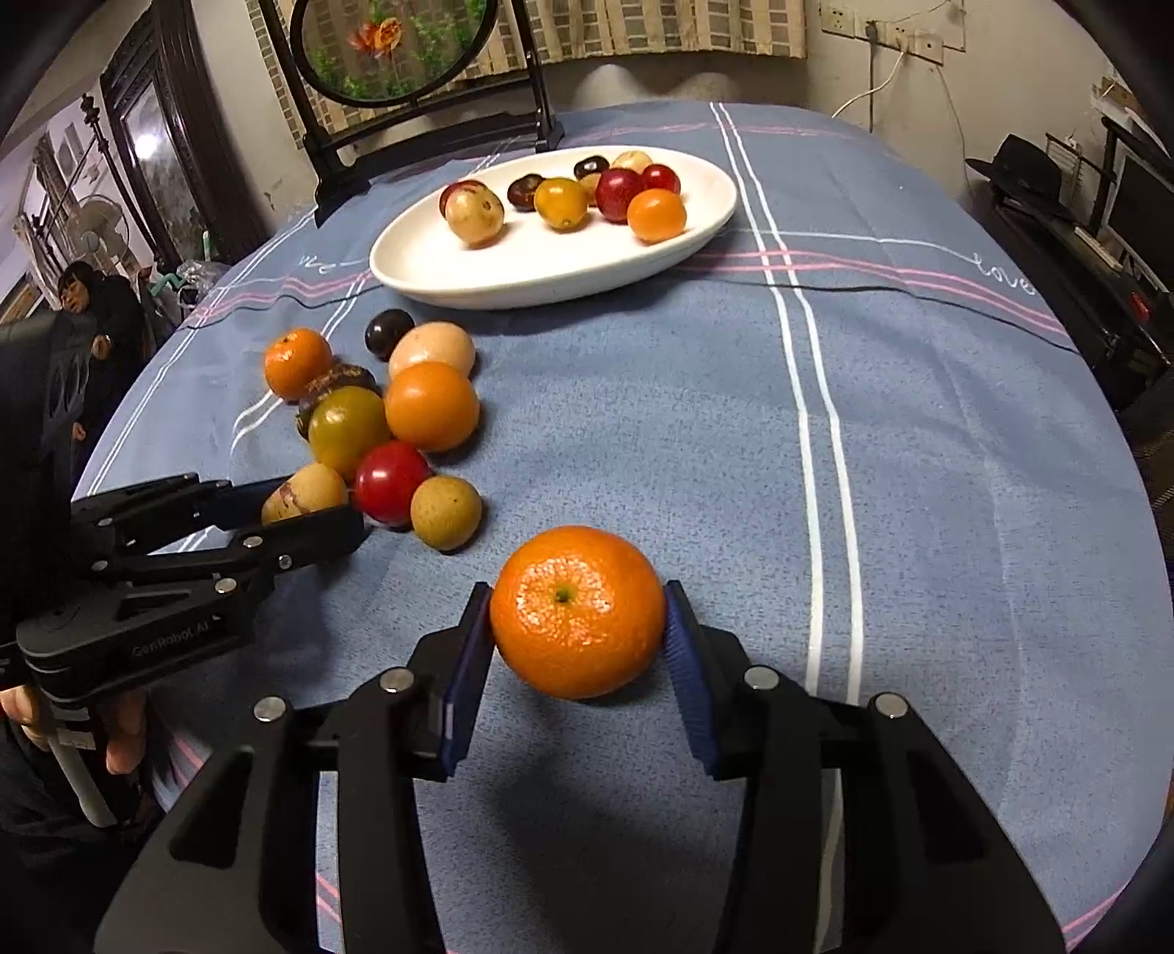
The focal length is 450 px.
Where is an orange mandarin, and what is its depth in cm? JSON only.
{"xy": [577, 610], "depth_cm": 10.0}
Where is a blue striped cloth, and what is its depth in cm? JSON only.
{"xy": [916, 478], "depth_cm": 13.6}
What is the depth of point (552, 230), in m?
0.289
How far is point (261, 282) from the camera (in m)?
0.397
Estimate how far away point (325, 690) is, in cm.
13.4
